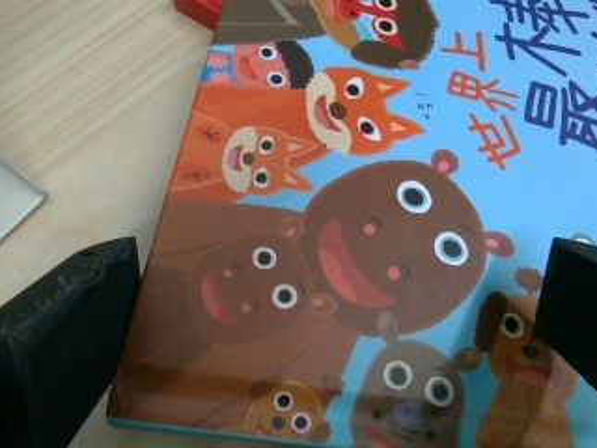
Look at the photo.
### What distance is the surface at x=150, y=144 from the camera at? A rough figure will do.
roughly 14 cm

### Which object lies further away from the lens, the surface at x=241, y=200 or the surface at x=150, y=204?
the surface at x=150, y=204

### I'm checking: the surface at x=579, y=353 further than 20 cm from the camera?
no

